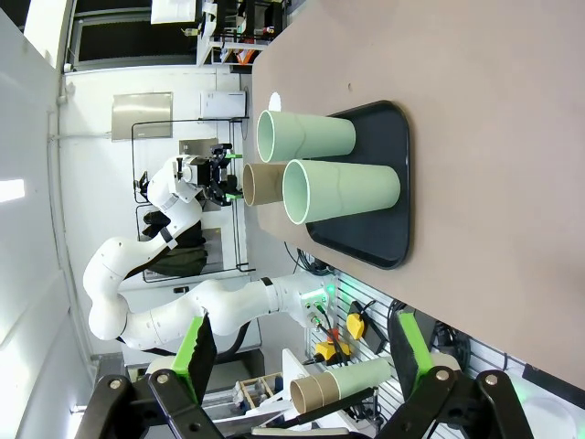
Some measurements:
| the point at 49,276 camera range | 3129 millimeters |
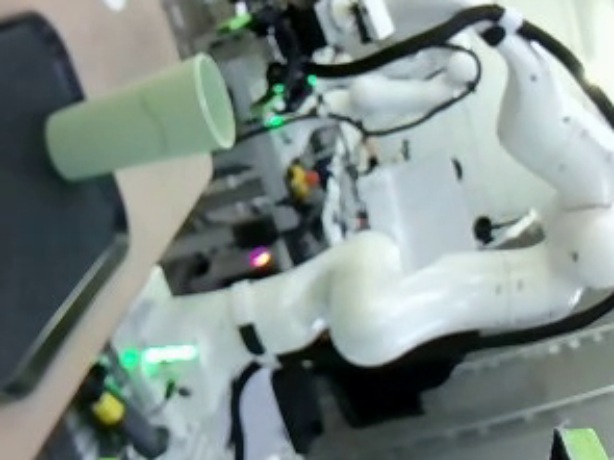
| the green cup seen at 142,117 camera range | 642 millimeters |
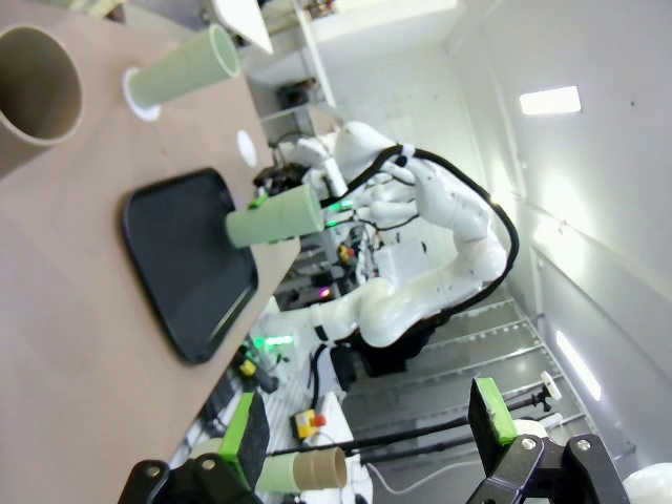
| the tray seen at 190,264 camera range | 576 millimeters |
